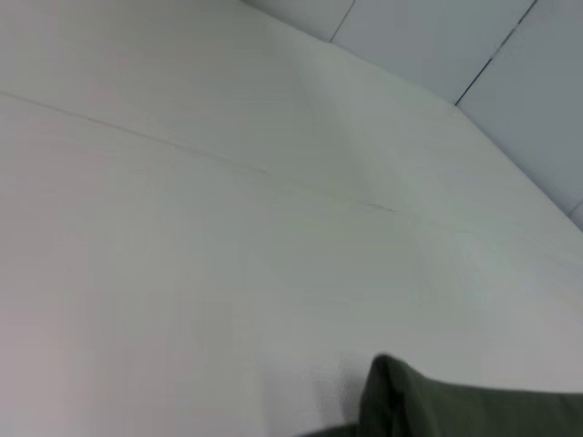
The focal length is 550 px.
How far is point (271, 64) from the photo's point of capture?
0.81m

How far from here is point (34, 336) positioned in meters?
0.26

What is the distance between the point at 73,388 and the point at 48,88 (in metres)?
0.27

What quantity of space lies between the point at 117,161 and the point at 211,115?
0.17 meters

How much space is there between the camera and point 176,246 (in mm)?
368

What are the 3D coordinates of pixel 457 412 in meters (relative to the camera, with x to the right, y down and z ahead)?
(0.108, 0.120, 0.352)

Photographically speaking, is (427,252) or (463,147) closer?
(427,252)

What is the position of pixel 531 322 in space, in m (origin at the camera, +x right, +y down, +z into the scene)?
(0.255, 0.104, 0.581)

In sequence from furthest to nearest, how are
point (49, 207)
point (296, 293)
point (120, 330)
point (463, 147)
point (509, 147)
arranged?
1. point (509, 147)
2. point (463, 147)
3. point (296, 293)
4. point (49, 207)
5. point (120, 330)

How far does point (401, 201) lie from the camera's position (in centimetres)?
65.9

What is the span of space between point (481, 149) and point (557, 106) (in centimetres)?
19.1

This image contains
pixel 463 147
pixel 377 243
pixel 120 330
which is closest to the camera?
pixel 120 330

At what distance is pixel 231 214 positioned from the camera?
0.44m

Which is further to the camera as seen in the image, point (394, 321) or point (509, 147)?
point (509, 147)

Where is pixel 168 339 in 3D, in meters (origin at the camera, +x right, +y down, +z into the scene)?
(-0.063, 0.064, 0.303)

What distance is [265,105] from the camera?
2.191ft

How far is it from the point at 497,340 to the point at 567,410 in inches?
3.02

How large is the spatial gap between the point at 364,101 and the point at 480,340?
536 mm

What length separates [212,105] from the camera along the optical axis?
584 mm

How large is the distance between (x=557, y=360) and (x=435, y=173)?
1.154ft

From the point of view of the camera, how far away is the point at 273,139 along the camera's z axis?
0.60 metres

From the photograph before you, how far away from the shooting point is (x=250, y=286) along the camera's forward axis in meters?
0.38

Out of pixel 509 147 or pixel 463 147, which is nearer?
pixel 463 147
